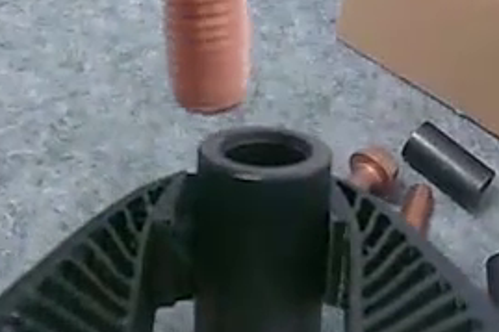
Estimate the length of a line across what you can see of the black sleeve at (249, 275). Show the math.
Real span ≈ 2.1 cm
Opposite edges: (189, 276), (329, 274)
Span in the image = √((329 − 189)² + (276 − 274)²) = 140 px
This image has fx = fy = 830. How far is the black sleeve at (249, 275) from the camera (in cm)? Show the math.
Depth = focal length × real span ÷ span in the image = 830 × 2.1 ÷ 140 = 12.4 cm
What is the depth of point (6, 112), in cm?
31.6
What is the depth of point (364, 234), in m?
0.113
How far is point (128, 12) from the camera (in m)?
0.365
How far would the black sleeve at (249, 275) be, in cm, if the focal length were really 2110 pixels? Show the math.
Depth = focal length × real span ÷ span in the image = 2110 × 2.1 ÷ 140 = 31.6 cm
